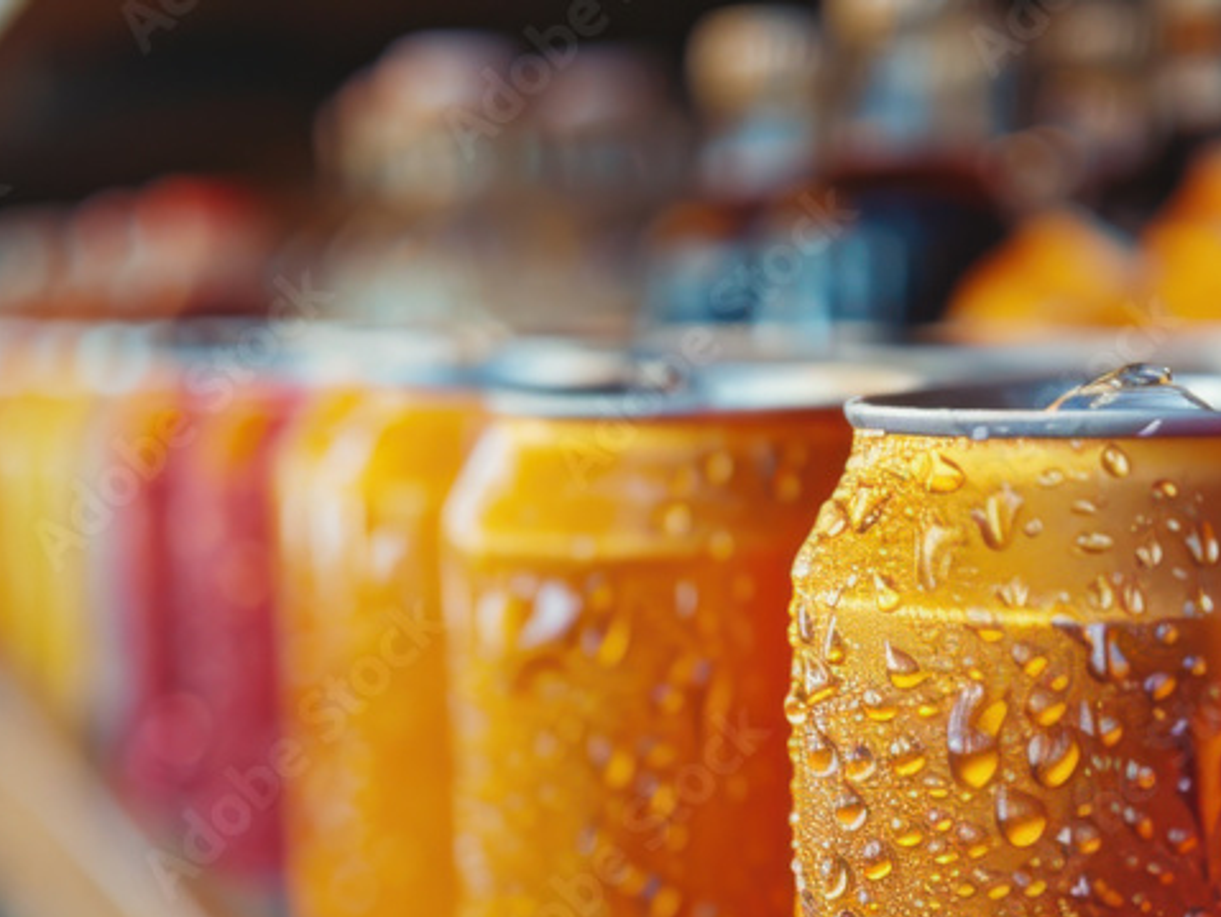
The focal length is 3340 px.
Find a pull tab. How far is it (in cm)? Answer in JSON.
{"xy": [1130, 392], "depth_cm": 34.0}
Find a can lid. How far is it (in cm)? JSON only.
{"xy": [1150, 404], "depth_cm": 33.3}
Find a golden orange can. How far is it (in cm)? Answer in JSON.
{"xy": [634, 785], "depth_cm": 42.0}
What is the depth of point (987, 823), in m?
0.330
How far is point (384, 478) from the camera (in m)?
0.532
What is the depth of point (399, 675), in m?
0.533
